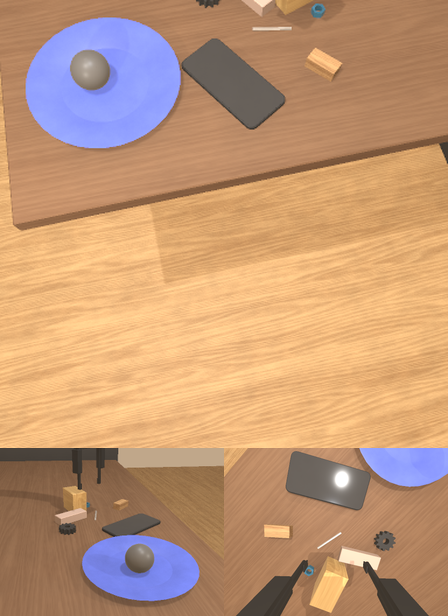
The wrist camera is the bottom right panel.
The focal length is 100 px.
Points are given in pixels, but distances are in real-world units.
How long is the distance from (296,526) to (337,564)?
12.1cm

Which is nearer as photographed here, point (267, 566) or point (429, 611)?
point (267, 566)

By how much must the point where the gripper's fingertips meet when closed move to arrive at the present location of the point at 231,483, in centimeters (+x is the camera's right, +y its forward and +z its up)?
(-20.9, 6.3, 14.0)

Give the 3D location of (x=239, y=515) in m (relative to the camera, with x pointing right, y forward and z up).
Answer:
(-0.202, 0.215, 0.035)

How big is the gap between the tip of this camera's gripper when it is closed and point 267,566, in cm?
18.2

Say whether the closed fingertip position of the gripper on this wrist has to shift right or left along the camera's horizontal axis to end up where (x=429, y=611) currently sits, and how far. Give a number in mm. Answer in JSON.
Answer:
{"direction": "right", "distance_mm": 242}

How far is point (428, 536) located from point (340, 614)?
28.1 cm

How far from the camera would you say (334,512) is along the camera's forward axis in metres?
0.221

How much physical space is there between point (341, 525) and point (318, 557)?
9.0cm

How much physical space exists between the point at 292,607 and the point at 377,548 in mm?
251

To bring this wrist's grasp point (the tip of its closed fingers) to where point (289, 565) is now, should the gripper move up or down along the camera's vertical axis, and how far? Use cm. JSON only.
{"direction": "down", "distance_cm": 3.1}

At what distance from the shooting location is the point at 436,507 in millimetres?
227

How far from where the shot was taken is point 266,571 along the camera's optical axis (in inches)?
9.27

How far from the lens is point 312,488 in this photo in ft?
0.672

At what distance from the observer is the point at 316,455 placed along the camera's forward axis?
0.204 meters

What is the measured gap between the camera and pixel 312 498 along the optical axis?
0.216m

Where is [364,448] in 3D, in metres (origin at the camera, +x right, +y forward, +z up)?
(0.053, 0.192, 0.156)

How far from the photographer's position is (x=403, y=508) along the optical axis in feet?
0.738

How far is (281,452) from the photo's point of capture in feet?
0.659

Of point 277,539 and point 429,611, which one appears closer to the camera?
point 277,539

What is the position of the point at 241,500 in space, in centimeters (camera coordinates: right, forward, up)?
(-19.3, 21.1, 6.4)

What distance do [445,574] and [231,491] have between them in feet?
1.691

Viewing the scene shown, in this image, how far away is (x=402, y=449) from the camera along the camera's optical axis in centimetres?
20.4

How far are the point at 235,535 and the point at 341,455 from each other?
0.279 metres
